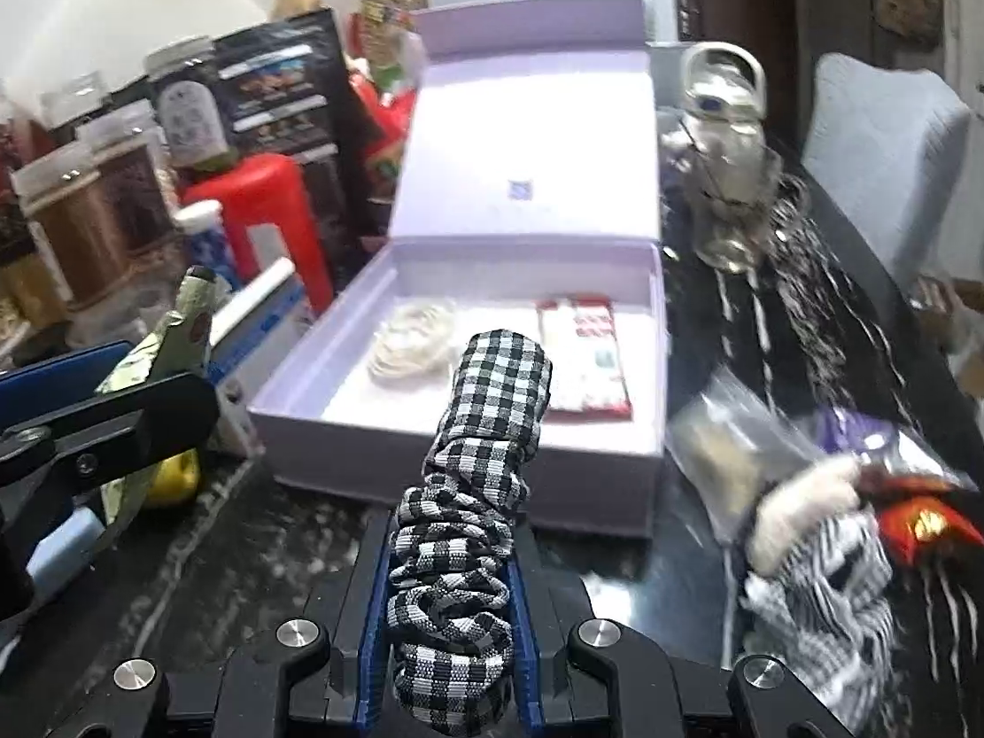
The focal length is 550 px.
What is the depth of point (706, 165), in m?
0.41
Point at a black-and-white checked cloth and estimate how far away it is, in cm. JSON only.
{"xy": [451, 545], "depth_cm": 10.0}
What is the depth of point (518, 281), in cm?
43.9
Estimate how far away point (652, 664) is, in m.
0.07
